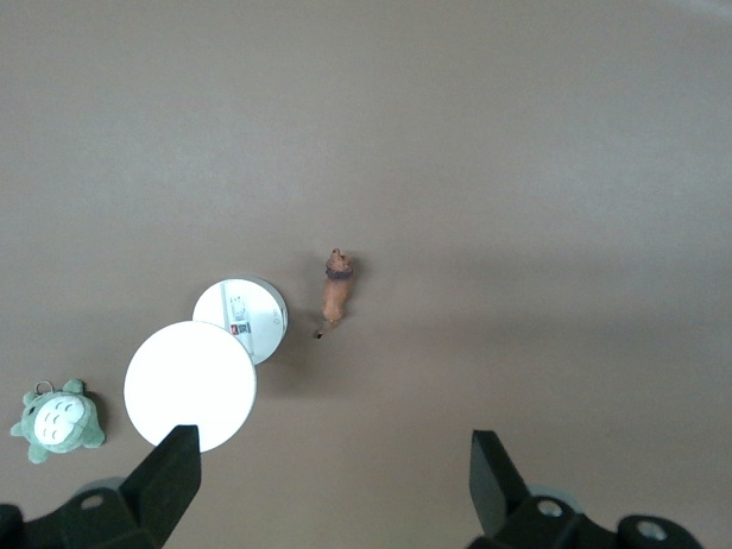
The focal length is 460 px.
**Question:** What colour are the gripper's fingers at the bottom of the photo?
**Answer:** The gripper's fingers are black.

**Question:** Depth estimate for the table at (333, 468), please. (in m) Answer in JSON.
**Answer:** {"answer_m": 0.660}

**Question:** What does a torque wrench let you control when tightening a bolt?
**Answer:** How much twisting force is applied

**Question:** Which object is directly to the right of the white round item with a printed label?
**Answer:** The small brown animal figurine

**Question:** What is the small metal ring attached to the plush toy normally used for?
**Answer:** It is normally used for holding keys or hanging the toy from something.

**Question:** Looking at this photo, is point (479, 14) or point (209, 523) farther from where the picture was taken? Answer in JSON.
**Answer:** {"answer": "point (209, 523)"}

